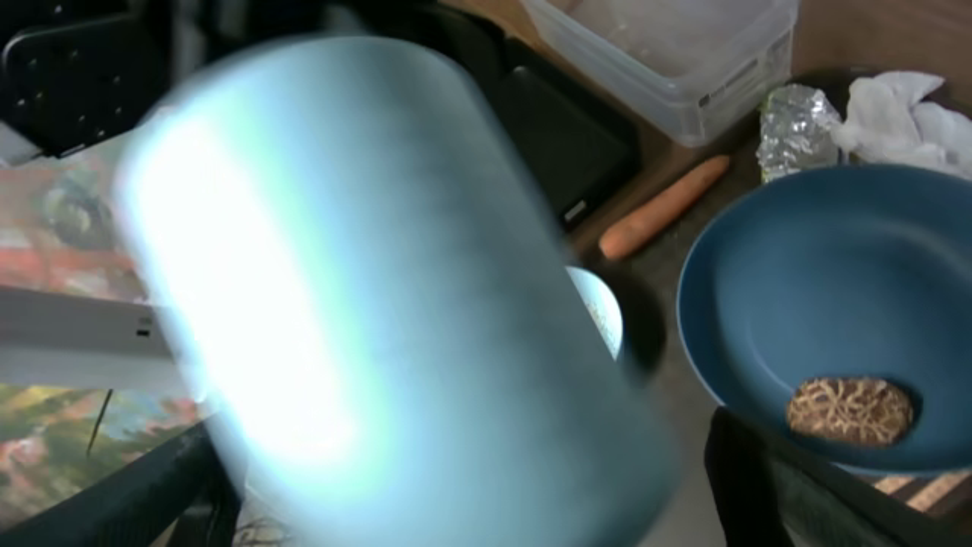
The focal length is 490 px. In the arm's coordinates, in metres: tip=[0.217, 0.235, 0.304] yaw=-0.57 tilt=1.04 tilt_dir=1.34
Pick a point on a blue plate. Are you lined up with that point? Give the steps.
Blue plate: pixel (825, 287)
Where the gripper would land if lowered vertically: (480, 452)
Gap right in the image ≈ 0.111 m
Gap up in the image ≈ 0.151 m
Image right, in the arm's axes = (cos(yaw), sin(yaw)) = (cos(-0.57), sin(-0.57)) = (0.842, -0.540)
Image up, in the arm's axes = (-sin(yaw), cos(yaw)) = (0.540, 0.842)
Move = gap right × image right + gap up × image up = 0.111 × (0.842, -0.540) + 0.151 × (0.540, 0.842) = (0.175, 0.067) m
Goal = tip + move = (0.217, 0.235) + (0.175, 0.067) = (0.392, 0.302) m
Length of the move = √(0.175² + 0.067²) = 0.187 m
Lined up (within 0.02 m)? 0.187 ≥ 0.02, so no
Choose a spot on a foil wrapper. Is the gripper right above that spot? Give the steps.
Foil wrapper: pixel (798, 119)
Where the gripper would land if lowered vertically: (480, 452)
Gap right in the image ≈ 0.132 m
Gap up in the image ≈ 0.290 m
Image right, in the arm's axes = (cos(yaw), sin(yaw)) = (cos(-0.57), sin(-0.57)) = (0.842, -0.540)
Image up, in the arm's axes = (-sin(yaw), cos(yaw)) = (0.540, 0.842)
Move = gap right × image right + gap up × image up = 0.132 × (0.842, -0.540) + 0.290 × (0.540, 0.842) = (0.268, 0.173) m
Goal = tip + move = (0.217, 0.235) + (0.268, 0.173) = (0.485, 0.408) m
Length of the move = √(0.268² + 0.173²) = 0.319 m
Lined up (within 0.02 m)? 0.319 ≥ 0.02, so no
